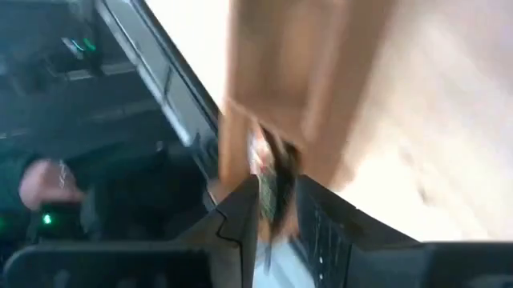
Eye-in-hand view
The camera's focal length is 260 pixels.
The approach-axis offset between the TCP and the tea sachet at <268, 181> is 0.059 m.
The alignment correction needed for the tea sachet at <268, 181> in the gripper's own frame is 0.002 m left and 0.029 m down.
